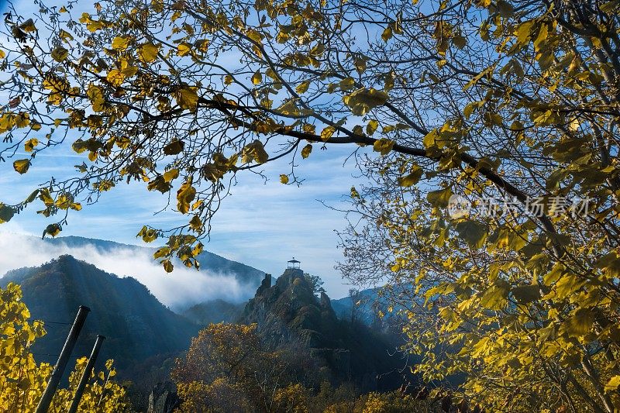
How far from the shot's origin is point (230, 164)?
2.57 metres

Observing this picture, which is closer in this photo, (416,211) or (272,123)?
(272,123)

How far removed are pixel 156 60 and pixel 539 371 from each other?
603cm

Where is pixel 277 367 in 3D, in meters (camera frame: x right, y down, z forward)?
(-2.43, 11.91, 32.69)

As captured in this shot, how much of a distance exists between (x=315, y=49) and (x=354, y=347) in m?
73.5

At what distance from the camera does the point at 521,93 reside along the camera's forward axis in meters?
3.62

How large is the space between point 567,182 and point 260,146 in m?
3.13

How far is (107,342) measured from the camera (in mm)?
77500

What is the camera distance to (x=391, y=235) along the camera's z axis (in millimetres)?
6129

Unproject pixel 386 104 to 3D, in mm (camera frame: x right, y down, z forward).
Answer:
(589, -790, 3416)

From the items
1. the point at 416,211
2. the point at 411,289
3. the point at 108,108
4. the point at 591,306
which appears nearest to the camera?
the point at 591,306

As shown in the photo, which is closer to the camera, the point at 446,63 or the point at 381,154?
the point at 381,154

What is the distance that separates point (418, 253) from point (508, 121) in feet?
6.26

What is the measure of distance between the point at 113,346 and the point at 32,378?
273ft

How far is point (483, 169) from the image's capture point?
2832 millimetres

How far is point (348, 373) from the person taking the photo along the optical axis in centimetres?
6044

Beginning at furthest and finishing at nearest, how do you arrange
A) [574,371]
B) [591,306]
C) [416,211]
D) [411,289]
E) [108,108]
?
[411,289], [574,371], [416,211], [108,108], [591,306]

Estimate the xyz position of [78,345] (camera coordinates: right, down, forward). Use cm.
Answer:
(-3480, 2087, 6656)

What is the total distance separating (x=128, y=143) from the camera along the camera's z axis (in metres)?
2.88

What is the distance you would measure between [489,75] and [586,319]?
1.77 metres

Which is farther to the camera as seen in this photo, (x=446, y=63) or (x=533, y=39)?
(x=446, y=63)

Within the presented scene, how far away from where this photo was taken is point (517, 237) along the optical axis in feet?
7.20

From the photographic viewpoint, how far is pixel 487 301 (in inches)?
80.9
